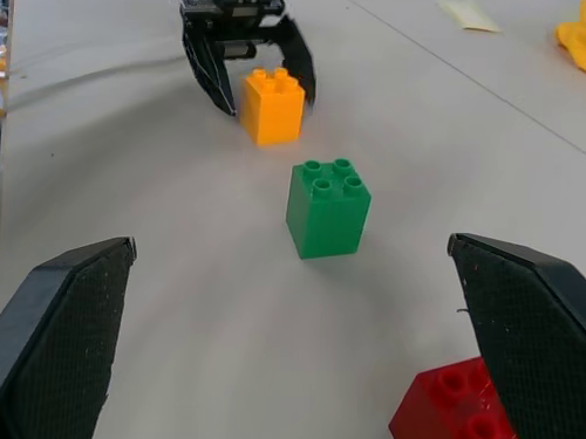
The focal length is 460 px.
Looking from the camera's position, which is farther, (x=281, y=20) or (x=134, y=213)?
(x=281, y=20)

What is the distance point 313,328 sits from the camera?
0.669 ft

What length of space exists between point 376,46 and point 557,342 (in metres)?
0.454

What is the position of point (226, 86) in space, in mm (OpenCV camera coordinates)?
(-46, -91, 316)

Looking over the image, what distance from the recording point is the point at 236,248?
23.6 cm

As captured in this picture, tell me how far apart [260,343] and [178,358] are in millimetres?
34

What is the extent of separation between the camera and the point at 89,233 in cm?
23.2

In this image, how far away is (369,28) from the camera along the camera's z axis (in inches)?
20.33

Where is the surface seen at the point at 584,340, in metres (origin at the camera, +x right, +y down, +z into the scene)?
(0.040, 0.017, 0.064)

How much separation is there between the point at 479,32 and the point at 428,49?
0.115 m

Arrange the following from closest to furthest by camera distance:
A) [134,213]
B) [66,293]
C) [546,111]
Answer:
[66,293] → [134,213] → [546,111]

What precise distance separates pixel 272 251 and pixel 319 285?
0.031m

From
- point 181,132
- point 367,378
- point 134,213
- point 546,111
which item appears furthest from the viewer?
point 546,111

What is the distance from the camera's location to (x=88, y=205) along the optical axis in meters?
0.247

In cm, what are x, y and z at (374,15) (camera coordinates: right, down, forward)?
(9.6, -24.3, 55.6)

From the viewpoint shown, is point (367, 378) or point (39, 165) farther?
point (39, 165)

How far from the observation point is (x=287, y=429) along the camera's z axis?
0.168 metres

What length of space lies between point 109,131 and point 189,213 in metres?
0.099

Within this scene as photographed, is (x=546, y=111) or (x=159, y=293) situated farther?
(x=546, y=111)

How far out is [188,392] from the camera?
174 mm

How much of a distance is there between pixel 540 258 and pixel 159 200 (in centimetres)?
21.2

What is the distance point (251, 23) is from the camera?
329 mm

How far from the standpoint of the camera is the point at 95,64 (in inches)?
14.54
